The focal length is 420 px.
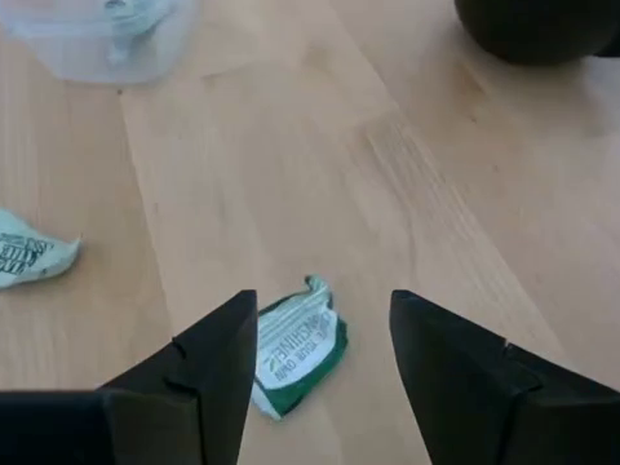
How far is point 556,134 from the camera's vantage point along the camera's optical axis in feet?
0.716

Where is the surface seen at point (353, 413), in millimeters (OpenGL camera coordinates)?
(15, -65, -151)

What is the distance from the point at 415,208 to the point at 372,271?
0.038 metres

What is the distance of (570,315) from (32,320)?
21.7 centimetres

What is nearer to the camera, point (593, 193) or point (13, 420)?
point (13, 420)

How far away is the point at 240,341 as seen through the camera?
0.081 metres

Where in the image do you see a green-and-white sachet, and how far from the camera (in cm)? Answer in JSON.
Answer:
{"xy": [300, 351], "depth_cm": 15.7}

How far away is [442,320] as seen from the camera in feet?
0.283

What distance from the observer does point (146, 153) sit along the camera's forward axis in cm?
20.5

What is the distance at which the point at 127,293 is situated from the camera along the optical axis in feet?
0.556

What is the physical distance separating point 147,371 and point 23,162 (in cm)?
19.2

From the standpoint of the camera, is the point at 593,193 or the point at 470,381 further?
the point at 593,193

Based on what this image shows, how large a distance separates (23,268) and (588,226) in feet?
0.815

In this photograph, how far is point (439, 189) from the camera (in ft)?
0.655

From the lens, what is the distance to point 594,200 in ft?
0.653

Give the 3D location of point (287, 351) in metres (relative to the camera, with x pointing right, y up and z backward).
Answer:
(-0.009, -0.045, -0.157)

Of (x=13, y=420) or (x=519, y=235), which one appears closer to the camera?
(x=13, y=420)

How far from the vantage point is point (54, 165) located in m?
0.200
